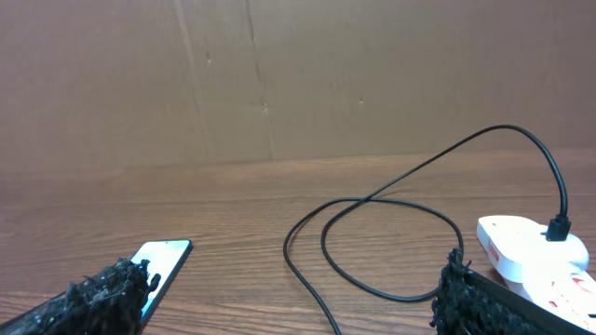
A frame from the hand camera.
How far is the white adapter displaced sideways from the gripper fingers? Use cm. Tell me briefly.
Looks like 21.2 cm to the right.

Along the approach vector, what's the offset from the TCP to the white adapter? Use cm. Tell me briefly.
Approx. 12.9 cm.

